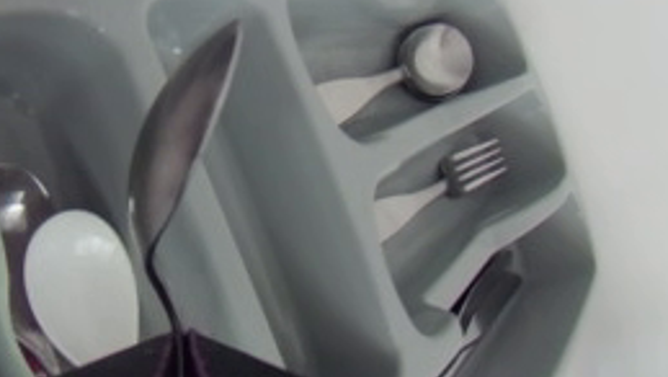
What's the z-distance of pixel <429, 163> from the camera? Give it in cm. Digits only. 30.9
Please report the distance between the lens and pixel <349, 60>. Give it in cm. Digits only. 27.7
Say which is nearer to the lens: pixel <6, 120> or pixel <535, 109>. pixel <6, 120>
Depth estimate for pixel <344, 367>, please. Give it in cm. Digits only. 17.1
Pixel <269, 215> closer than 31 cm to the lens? Yes.
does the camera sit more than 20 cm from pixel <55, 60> No.
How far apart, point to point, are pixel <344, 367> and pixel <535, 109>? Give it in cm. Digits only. 23.5
